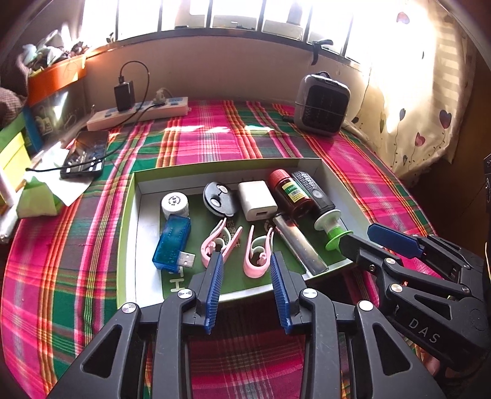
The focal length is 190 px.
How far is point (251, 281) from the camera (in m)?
0.153
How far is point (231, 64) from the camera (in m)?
0.408
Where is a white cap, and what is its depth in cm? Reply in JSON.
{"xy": [174, 203], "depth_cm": 17.6}
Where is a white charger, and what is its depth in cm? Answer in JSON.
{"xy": [258, 203], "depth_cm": 18.7}
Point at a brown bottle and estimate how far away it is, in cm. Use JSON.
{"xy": [290, 197], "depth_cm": 18.8}
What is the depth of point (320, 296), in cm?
7.4
